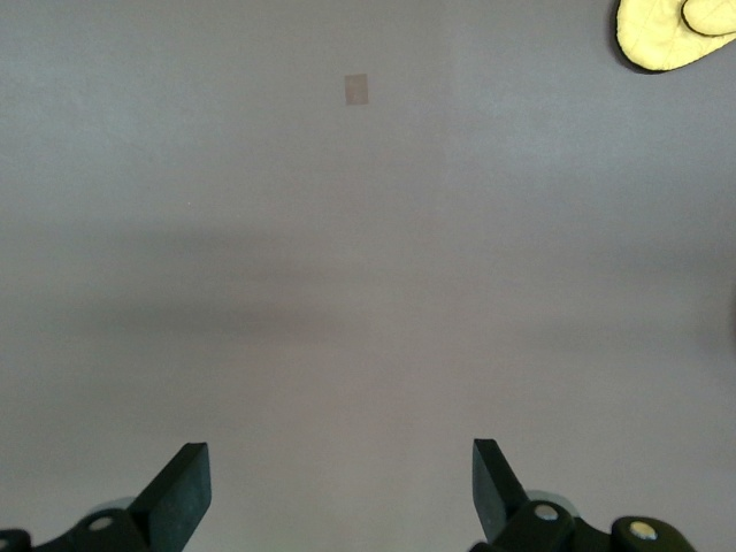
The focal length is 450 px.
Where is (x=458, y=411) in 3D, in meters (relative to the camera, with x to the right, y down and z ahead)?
(0.108, 0.162, 0.555)

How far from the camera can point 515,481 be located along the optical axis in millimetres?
121

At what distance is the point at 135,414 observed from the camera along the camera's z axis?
560 millimetres

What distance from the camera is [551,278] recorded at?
51.4cm

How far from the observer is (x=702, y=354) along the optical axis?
0.54 m

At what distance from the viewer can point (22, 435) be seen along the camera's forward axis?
22.35 inches

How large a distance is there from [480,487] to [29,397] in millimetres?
627

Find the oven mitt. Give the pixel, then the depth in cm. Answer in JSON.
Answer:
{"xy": [673, 33], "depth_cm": 44.2}

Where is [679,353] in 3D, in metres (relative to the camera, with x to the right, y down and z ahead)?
(0.372, 0.088, 0.535)

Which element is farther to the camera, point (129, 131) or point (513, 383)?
point (513, 383)

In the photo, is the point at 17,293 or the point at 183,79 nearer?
the point at 183,79

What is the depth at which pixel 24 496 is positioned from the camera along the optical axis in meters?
0.59

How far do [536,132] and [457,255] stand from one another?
0.16 meters

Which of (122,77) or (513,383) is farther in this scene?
(513,383)

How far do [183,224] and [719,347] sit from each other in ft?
2.13

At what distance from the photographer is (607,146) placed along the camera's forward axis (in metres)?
0.48

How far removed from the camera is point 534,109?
47.0cm

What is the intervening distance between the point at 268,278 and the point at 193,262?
0.09 metres
